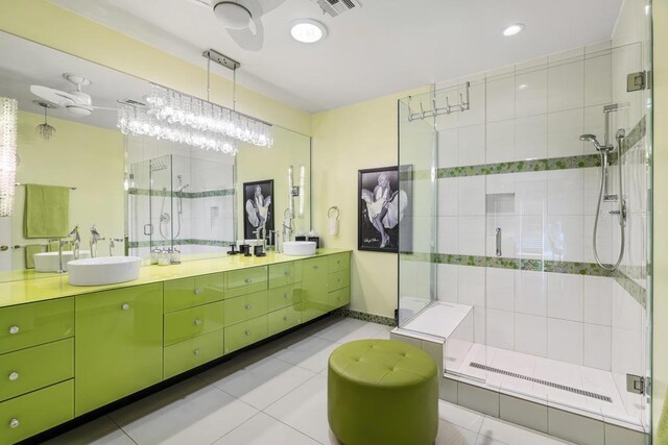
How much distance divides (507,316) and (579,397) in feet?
2.75

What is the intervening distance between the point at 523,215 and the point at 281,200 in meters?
2.54

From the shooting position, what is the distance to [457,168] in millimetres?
3000

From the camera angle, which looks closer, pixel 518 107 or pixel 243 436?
pixel 243 436

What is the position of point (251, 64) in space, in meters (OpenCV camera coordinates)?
(-0.76, -1.45, 2.79)

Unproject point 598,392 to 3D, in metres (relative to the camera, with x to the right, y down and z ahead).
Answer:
(1.75, 1.13, 2.01)

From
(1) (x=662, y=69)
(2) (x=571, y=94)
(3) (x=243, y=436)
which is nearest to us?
(1) (x=662, y=69)

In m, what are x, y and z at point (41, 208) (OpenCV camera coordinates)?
(-1.87, -0.09, 1.94)

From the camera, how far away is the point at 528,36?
2.36 m

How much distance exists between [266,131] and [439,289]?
249 centimetres

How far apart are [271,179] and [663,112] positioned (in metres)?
3.13

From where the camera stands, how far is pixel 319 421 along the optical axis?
1896 mm

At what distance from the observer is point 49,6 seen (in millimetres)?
1894

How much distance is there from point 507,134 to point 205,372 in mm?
3294

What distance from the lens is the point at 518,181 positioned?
8.83ft

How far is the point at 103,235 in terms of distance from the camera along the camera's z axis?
2227 mm

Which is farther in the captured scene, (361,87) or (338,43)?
(361,87)

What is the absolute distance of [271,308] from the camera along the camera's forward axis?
2793mm

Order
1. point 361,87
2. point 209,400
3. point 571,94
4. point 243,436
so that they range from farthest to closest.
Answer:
point 361,87
point 571,94
point 209,400
point 243,436

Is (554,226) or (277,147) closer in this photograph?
(554,226)

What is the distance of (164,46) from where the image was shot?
241 cm

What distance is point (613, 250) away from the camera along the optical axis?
7.55ft

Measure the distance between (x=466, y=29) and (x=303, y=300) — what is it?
2.75 meters
